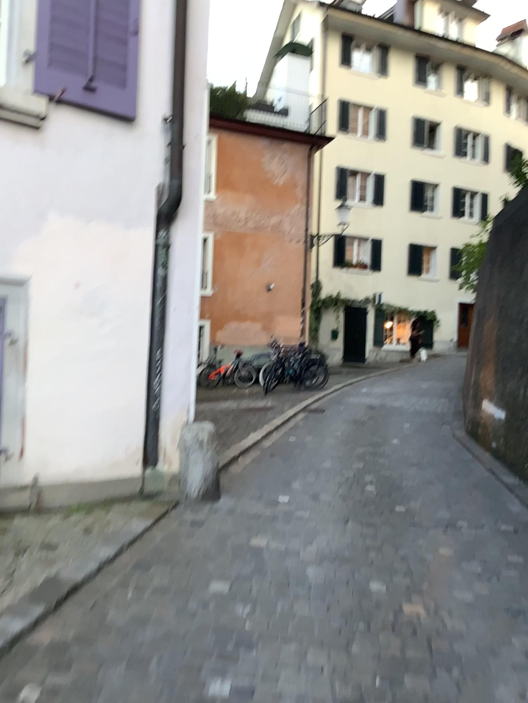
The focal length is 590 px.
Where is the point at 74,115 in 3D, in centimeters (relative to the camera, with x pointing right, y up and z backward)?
(-123, 149, -382)

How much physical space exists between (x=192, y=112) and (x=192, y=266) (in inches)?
45.0

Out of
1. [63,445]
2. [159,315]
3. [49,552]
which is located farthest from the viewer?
[159,315]

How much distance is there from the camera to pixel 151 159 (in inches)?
164

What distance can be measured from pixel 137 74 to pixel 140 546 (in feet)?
10.2

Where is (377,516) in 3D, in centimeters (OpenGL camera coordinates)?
(80, -122, -415)

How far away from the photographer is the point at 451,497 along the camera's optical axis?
15.3ft

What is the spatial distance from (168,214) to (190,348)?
0.99 m

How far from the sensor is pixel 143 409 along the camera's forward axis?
13.5ft

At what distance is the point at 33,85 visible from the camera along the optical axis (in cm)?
365

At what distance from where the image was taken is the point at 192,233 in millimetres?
4332

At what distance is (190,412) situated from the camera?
4355 millimetres

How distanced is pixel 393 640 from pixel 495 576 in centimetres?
103

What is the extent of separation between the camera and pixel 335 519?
4039 mm

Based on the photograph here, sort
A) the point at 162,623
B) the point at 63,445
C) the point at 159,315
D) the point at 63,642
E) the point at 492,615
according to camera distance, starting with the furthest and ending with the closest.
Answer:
the point at 159,315, the point at 63,445, the point at 492,615, the point at 162,623, the point at 63,642

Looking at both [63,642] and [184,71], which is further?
[184,71]

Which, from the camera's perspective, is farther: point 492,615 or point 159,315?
point 159,315

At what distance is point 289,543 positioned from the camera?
3533 mm

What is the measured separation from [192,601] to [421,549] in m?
1.54

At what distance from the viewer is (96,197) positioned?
3908mm

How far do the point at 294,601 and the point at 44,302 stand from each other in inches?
91.2

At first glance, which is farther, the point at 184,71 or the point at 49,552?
the point at 184,71

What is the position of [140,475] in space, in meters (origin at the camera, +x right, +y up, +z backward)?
(-0.86, -0.92, -4.10)
